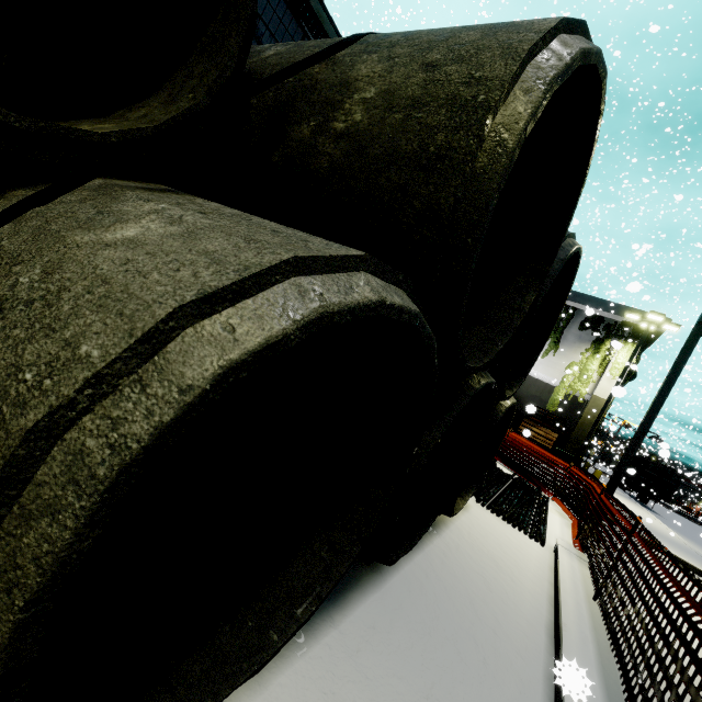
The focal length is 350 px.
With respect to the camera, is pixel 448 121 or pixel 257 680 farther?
pixel 257 680

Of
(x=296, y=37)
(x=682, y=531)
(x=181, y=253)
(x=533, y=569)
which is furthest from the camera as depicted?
(x=682, y=531)

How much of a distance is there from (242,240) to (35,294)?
0.55 meters

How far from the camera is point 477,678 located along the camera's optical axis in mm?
2293

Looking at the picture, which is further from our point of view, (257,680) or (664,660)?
(664,660)

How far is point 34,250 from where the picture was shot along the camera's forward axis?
109cm

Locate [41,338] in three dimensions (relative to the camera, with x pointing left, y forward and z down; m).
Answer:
(0.70, 0.79, -0.03)

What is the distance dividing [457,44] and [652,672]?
387 centimetres

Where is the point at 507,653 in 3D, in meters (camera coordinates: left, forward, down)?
(-1.19, 2.66, 2.29)

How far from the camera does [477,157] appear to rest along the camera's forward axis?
4.80ft

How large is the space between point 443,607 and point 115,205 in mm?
3440

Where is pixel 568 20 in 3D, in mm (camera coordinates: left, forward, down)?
(-980, 1579, -1488)

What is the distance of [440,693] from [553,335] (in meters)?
25.9

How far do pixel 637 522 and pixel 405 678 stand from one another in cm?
356

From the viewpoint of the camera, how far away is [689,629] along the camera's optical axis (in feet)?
7.00

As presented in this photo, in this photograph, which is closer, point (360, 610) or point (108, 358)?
point (108, 358)

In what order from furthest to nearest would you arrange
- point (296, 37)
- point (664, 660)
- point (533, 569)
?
point (296, 37), point (533, 569), point (664, 660)

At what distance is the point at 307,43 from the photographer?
92.4 inches

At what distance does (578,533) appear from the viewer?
659 centimetres

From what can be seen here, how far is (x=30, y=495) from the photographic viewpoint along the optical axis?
66 centimetres

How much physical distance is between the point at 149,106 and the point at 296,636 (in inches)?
123

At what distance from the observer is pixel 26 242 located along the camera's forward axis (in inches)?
44.9

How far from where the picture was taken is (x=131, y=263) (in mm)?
918
